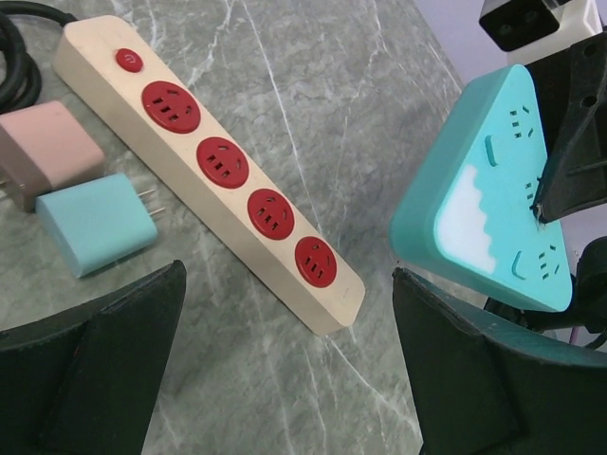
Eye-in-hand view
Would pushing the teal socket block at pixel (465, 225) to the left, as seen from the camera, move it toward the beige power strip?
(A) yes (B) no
(A) yes
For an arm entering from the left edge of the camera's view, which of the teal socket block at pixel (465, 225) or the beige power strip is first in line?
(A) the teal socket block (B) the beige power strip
(B) the beige power strip
